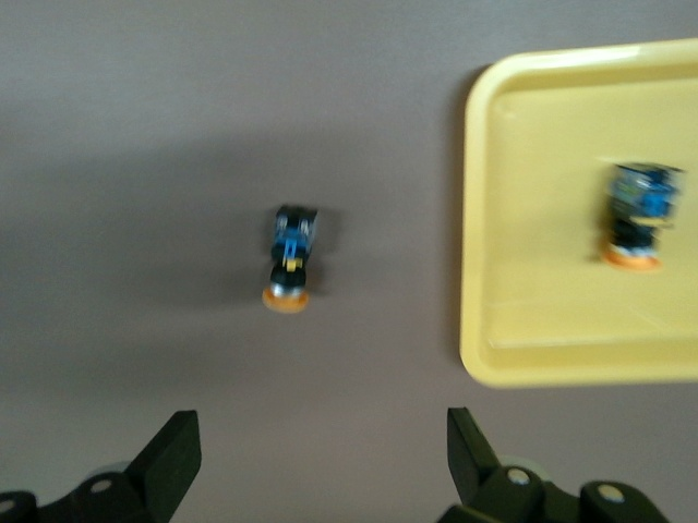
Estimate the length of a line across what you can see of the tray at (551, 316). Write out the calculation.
Physical size ≈ 26.6 cm
Edge pixels: (579, 49), (579, 384)
Size in the image = 384 − 49 = 335 px
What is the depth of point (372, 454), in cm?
44.1
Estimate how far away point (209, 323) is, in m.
0.39
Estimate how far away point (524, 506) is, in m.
0.09
